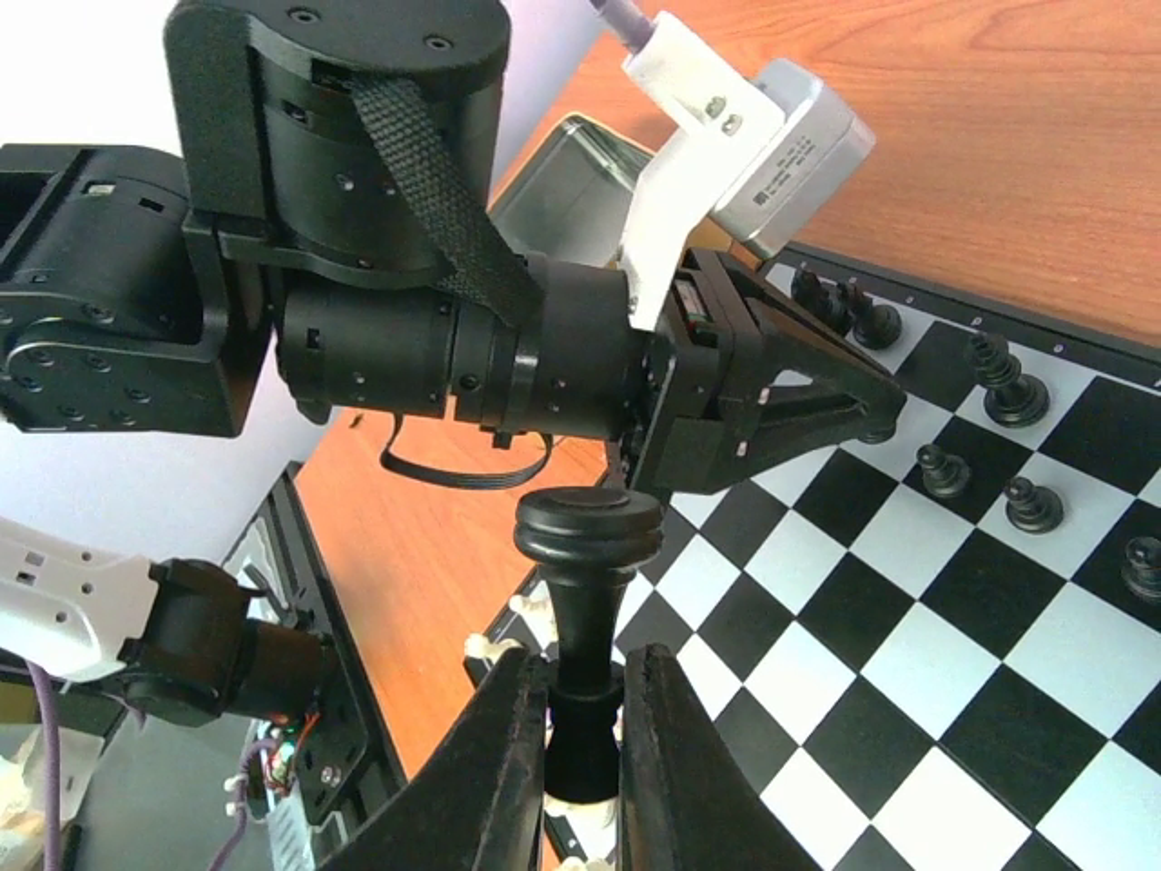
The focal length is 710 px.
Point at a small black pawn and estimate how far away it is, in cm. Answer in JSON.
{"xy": [1034, 507], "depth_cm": 22.2}
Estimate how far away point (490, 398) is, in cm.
21.2
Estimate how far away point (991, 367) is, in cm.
21.9
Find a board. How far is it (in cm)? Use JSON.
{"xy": [926, 675], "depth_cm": 22.8}
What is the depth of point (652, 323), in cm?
20.5
